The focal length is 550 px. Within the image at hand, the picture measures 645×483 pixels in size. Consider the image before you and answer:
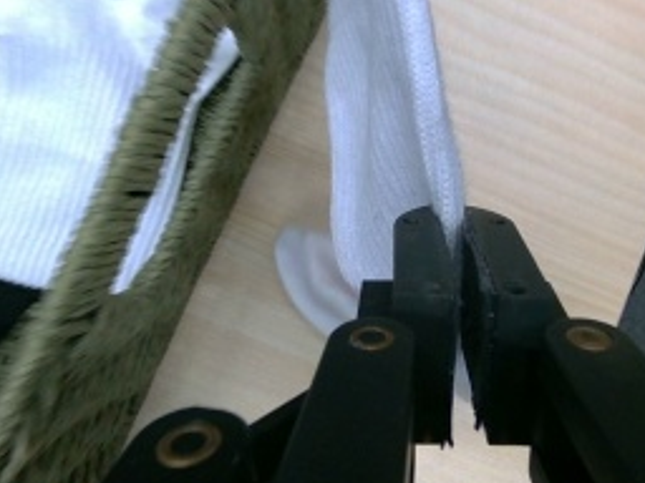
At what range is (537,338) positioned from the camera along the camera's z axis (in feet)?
0.248

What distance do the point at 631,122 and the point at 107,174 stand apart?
225 millimetres

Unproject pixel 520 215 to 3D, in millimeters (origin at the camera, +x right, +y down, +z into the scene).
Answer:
(90, -12, 240)

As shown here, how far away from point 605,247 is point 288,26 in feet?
0.556

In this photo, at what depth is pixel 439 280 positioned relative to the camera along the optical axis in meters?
0.083

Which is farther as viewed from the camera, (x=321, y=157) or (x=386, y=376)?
(x=321, y=157)

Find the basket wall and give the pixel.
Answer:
[170,167]

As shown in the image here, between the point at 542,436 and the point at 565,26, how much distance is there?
0.739 feet

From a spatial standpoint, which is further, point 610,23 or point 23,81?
point 610,23

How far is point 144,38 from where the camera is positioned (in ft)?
0.702

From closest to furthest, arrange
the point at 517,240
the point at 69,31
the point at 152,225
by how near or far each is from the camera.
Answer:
the point at 517,240 → the point at 69,31 → the point at 152,225

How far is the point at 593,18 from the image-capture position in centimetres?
23.8

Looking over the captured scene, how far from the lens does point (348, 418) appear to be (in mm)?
59

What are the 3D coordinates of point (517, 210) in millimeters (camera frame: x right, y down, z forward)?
(89, -14, 240)

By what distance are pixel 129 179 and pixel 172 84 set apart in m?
0.024

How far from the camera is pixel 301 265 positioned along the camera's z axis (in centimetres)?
24.4

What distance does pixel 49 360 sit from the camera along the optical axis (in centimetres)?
13.2

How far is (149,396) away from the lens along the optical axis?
0.247 meters
